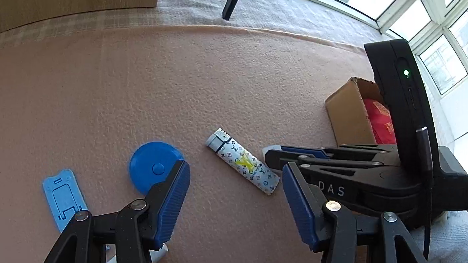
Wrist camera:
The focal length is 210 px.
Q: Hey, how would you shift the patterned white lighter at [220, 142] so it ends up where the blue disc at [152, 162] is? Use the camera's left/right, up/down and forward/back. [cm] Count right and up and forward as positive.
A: (-5.5, -1.3, -3.4)
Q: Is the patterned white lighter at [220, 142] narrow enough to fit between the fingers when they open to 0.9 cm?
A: no
